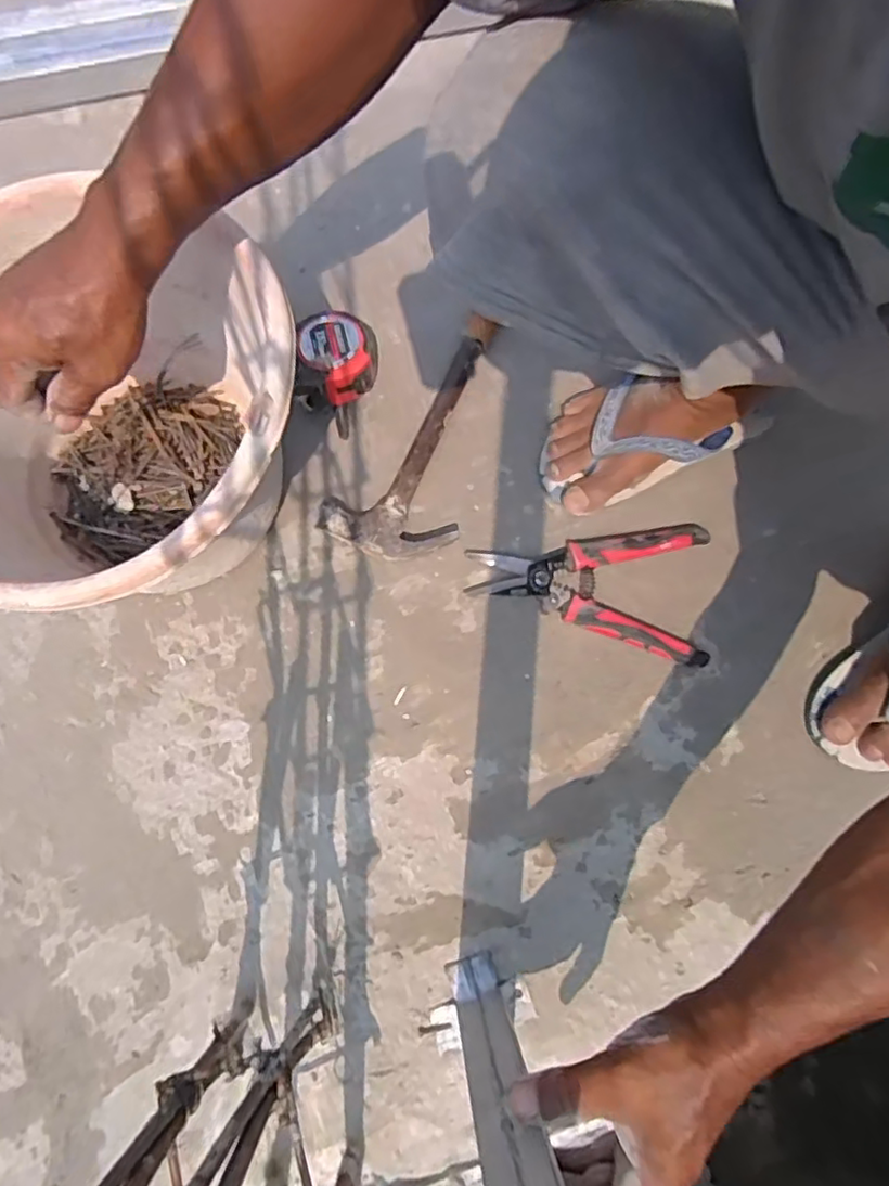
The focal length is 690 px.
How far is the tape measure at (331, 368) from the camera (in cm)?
61.5
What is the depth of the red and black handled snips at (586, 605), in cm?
59.2
